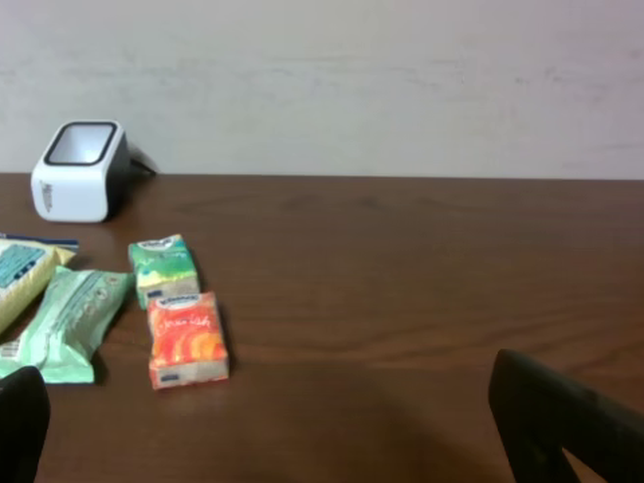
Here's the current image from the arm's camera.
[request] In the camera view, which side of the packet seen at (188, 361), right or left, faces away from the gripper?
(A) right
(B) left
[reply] (B)
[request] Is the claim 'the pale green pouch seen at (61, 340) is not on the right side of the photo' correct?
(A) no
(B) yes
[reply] (B)
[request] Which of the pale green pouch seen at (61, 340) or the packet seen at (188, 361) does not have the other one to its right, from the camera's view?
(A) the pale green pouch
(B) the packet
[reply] (B)
